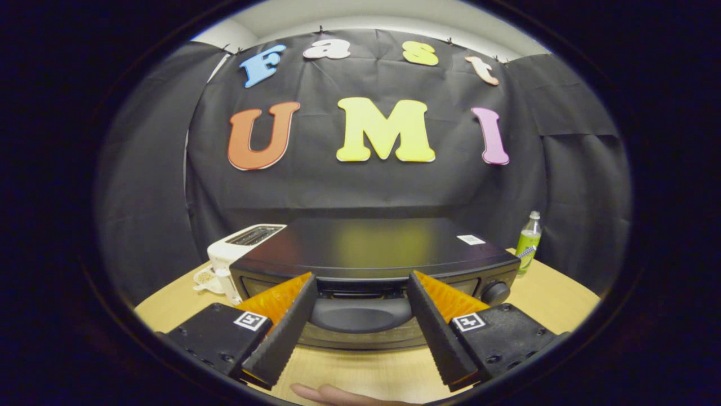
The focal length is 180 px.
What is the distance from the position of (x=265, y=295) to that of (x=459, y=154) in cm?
71.9

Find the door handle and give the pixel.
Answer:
(360,313)

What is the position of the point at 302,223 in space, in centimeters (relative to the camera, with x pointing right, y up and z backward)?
(-11.1, -2.6, -31.1)

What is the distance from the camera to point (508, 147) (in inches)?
23.72

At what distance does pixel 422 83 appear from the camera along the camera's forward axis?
601 millimetres

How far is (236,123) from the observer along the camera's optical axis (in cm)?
54.6

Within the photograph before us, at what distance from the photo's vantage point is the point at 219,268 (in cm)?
21.5

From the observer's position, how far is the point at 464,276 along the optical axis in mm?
144

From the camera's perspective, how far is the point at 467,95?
0.595 m

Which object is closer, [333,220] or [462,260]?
[462,260]

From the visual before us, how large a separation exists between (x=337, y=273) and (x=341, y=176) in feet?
1.585

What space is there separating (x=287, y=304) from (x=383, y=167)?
1.858 ft

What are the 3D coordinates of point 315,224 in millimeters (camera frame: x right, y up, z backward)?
(-86, -27, -308)

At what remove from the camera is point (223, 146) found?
54.4 cm

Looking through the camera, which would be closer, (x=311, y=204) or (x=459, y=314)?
(x=459, y=314)

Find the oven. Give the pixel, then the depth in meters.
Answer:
[374,265], 0.168 meters

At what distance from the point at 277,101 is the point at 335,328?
2.713ft

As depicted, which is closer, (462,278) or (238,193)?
(462,278)

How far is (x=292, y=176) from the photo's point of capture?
0.580m

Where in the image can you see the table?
[558,299]
